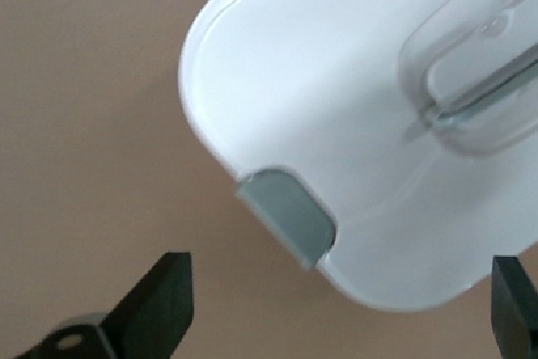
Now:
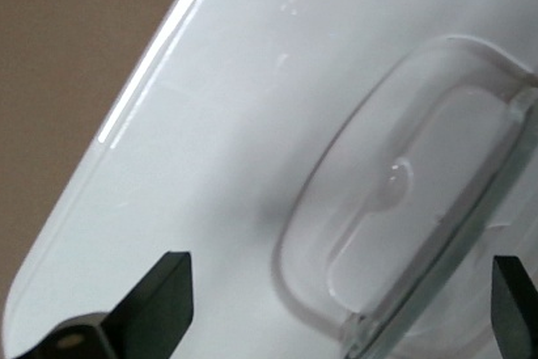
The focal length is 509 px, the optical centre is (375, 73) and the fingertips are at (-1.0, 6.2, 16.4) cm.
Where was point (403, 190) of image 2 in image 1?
[501, 30]
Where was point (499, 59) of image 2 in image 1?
out of view
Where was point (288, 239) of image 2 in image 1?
[415, 36]
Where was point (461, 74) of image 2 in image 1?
out of view
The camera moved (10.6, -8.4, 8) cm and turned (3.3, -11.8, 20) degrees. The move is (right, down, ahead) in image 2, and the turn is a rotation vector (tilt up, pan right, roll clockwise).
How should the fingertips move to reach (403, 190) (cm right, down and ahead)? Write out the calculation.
In image 1: (501, 30)
Lens distortion: small
Corrected for the turn = (501, 30) rotated by (-3.3, 11.8, -20) degrees = (597, -5)
Parallax in y = -5 − 190 = -195 px
Pixels from centre = -5 − 73 = -78 px
Depth = (focal length × move down − pixels from centre × move ahead) ÷ parallax = (509 × (-8.4) − (-78) × 8) ÷ (-195) = (-4275.6 − (-624)) ÷ (-195) = -3651.6 ÷ (-195) = 18.7 cm
Right of the camera = (x − centre x) × depth ÷ focal length = (403 − 375) × 18.7 ÷ 509 = 1.0 cm
Down from the camera = (y − centre y) × depth ÷ focal length = (190 − 73) × 18.7 ÷ 509 = 4.3 cm
Offset = (right, down, depth) − fingertips = (1.0, 4.3, 18.7) − (-1.0, 6.2, 16.4) = (2.0, -1.9, 2.3) cm
Would the fingertips close on that exact spot? no
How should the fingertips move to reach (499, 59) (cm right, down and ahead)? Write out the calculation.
In image 1: out of view, so can't triangulate
Estimated depth ≈ 18.3 cm
Right of the camera = (x − centre x) × depth ÷ focal length = (499 − 375) × 18.3 ÷ 509 = 4.5 cm
Down from the camera = (y − centre y) × depth ÷ focal length = (59 − 73) × 18.3 ÷ 509 = -0.5 cm
Offset = (right, down, depth) − fingertips = (4.5, -0.5, 18.3) − (-1.0, 6.2, 16.4) = (5.5, -6.7, 1.9) cm
Would the fingertips close on that exact spot? no
